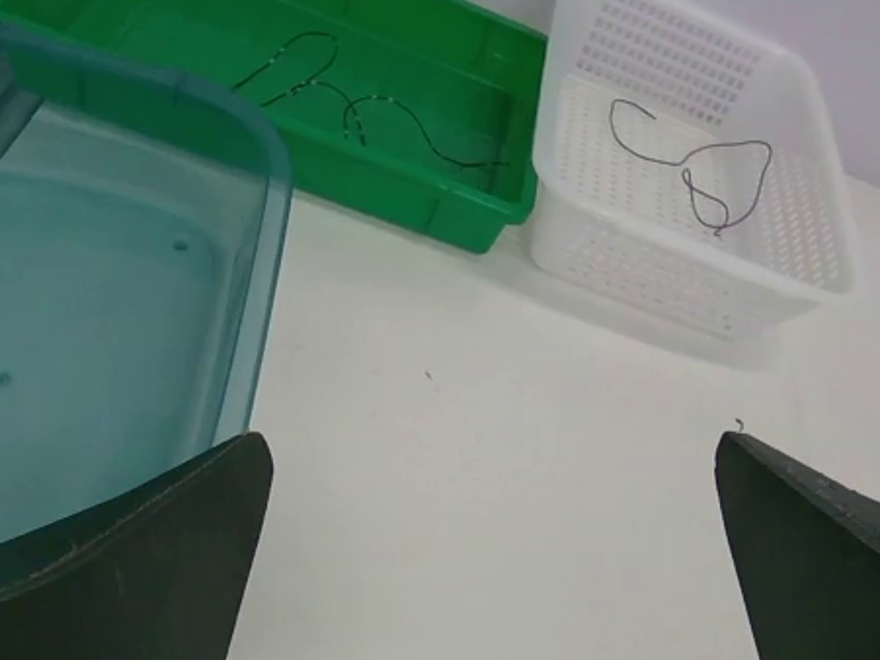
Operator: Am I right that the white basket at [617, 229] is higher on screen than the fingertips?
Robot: Yes.
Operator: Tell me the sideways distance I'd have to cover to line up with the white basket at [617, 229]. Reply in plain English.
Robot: Something like 0.096 m right.
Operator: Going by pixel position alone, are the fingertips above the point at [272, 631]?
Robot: Yes.
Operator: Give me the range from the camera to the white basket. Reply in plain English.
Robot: I'd say 0.502 m.
